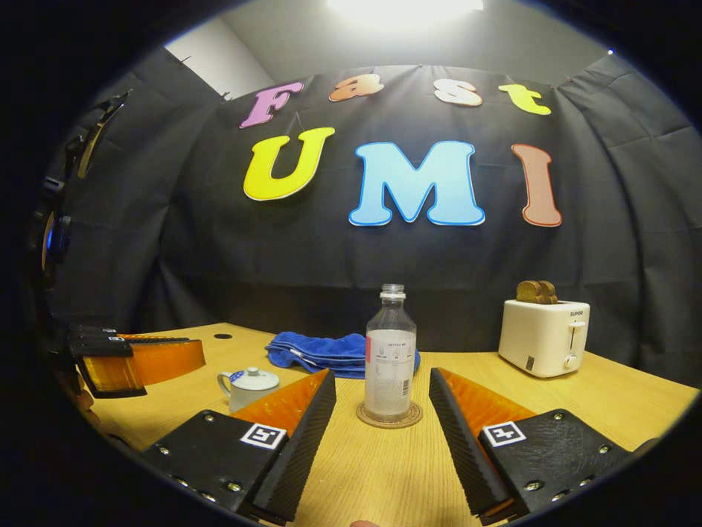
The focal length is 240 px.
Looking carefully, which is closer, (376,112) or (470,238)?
(470,238)

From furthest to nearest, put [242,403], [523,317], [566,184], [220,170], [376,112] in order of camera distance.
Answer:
[220,170] → [376,112] → [566,184] → [523,317] → [242,403]

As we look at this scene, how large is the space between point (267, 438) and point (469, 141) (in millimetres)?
820

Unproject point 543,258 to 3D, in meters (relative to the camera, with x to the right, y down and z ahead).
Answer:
(0.505, -0.021, 0.477)

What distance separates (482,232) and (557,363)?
40.2 centimetres

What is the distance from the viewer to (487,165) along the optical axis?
553 millimetres

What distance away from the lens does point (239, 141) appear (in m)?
0.89

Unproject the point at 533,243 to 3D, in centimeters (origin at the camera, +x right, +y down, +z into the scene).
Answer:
(47.7, -6.6, 49.2)

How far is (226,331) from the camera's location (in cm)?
71.3

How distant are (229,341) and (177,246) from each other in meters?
0.67

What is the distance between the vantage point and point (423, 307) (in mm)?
563

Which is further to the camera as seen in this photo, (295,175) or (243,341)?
(295,175)

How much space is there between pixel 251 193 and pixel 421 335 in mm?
771

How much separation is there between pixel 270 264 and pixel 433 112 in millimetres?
803

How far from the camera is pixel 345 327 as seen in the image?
2.045 ft

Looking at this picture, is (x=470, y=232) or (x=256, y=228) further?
(x=256, y=228)

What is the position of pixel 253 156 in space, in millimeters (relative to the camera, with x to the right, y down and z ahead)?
(-415, -496, 831)

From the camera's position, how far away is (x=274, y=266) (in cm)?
71.3

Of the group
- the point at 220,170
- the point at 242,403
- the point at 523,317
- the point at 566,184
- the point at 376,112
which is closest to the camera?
the point at 242,403

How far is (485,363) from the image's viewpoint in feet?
1.38

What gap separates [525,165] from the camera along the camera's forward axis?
0.52 meters

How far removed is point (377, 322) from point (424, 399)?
0.581 feet

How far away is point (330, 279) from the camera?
65.0cm
